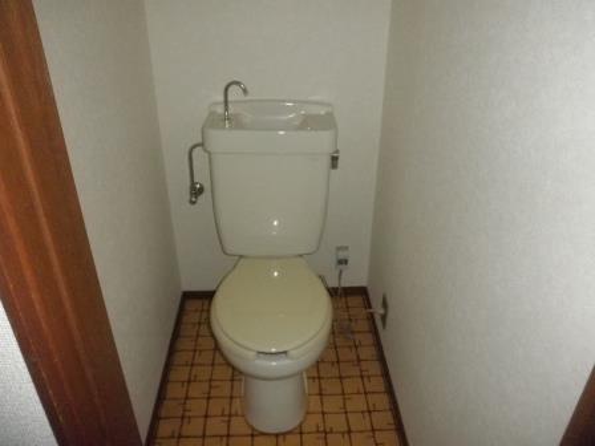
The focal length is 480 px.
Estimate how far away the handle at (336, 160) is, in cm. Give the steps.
Edges: (335, 150), (335, 169)
Real size ≈ 6.8 cm
Size in pixels = 169 − 150 = 19 px
Depth = focal length × real size / size in pixels = 480 × 6.8 / 19 = 171.8 cm
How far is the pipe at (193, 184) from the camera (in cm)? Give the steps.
Edges: (194, 143), (196, 203)
Real size ≈ 22.4 cm
Size in pixels = √((196 − 194)² + (203 − 143)²) = 60 px
Depth = focal length × real size / size in pixels = 480 × 22.4 / 60 = 179.2 cm
